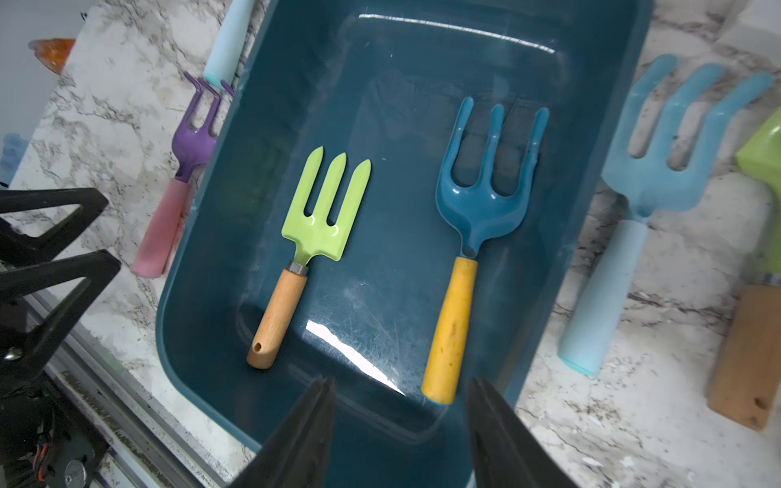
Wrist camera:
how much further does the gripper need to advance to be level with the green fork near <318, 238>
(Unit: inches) About 6.2 inches.
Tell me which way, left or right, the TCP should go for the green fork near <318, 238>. From what I can see, left.
